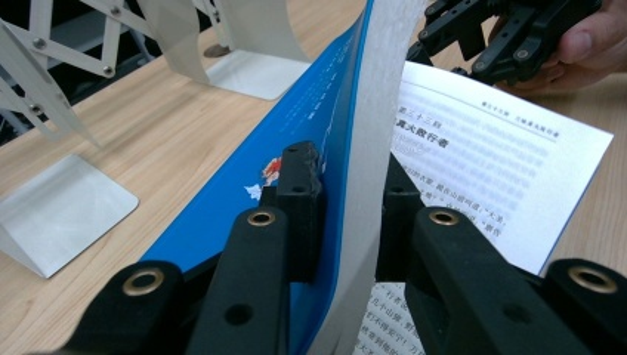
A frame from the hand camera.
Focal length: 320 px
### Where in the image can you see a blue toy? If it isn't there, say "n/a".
n/a

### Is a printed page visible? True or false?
True

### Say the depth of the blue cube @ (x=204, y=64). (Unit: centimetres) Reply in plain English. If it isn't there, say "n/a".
n/a

